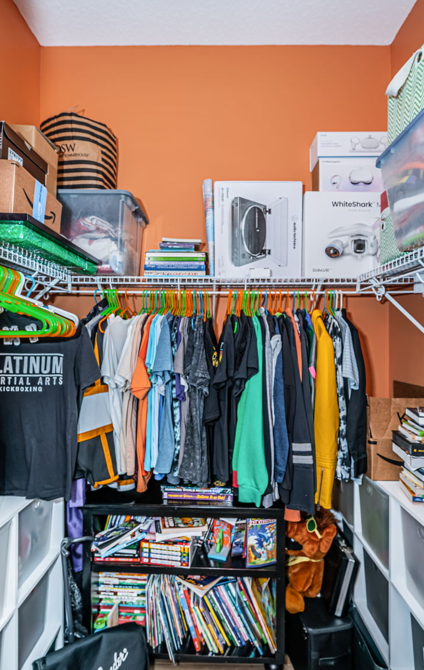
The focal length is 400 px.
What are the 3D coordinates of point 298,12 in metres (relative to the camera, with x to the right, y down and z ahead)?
(0.43, -1.61, 2.05)

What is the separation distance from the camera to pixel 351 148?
6.81 ft

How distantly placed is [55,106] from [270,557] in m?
2.61

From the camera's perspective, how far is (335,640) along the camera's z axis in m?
1.70

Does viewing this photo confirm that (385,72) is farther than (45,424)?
Yes

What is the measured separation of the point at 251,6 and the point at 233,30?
0.19m

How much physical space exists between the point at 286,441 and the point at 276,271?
0.83 meters

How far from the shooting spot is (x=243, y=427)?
1.74 m

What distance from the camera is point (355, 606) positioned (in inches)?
74.2

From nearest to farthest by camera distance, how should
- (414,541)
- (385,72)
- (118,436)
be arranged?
1. (414,541)
2. (118,436)
3. (385,72)

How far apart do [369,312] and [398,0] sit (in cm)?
151

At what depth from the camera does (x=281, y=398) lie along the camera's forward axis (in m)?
1.75

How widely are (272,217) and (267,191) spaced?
0.43 ft

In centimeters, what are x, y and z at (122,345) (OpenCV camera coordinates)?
(-41, 5, 184)

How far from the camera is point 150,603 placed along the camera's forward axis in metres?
1.91

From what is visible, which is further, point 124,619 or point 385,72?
point 385,72

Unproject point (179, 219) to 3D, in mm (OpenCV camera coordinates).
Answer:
(-182, -645, 2283)

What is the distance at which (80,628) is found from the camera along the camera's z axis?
1.76 metres

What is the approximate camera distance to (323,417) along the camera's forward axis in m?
1.76

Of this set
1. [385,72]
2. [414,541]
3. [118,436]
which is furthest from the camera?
[385,72]

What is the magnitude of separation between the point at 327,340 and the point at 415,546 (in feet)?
2.79

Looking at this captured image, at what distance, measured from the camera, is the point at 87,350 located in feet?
5.34

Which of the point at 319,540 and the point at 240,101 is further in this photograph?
the point at 240,101
